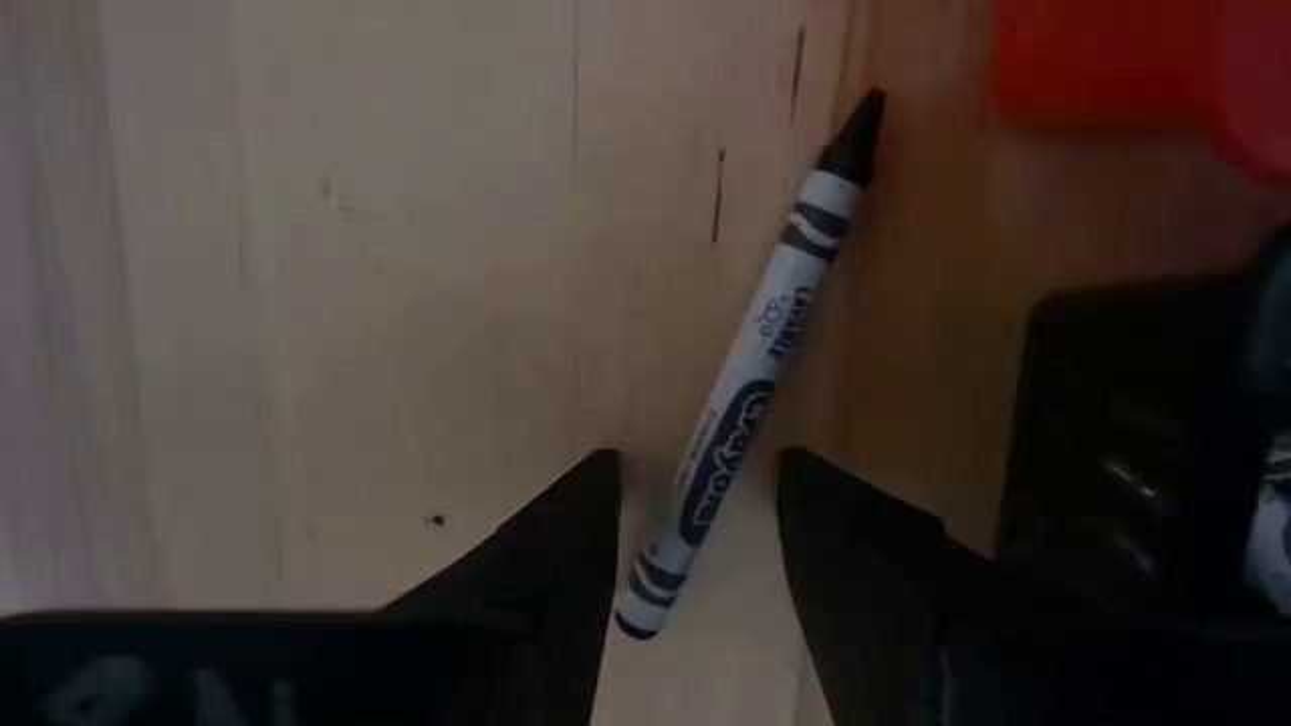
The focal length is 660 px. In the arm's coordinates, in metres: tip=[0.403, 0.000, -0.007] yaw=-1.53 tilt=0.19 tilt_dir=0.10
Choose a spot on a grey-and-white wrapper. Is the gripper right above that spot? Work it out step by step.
Grey-and-white wrapper: pixel (767, 343)
Going straight down, the gripper lands at: (710, 482)
Error right in the picture: about 0.007 m
Error up in the picture: about 0.025 m
Picture right, in the arm's axes = (cos(yaw), sin(yaw)) = (cos(-1.53), sin(-1.53)) = (0.041, -0.999)
Picture up, in the arm's axes = (-sin(yaw), cos(yaw)) = (0.999, 0.041)
Move = error right * picture right + error up * picture up = 0.007 * (0.041, -0.999) + 0.025 * (0.999, 0.041) = (0.025, -0.006) m
Goal = tip + move = (0.403, 0.000) + (0.025, -0.006) = (0.428, -0.006) m
Length of the move = sqrt(0.025^2 + (-0.006)^2) = 0.026 m
Lined up (within 0.02 m)? 0.026 >= 0.02, so no
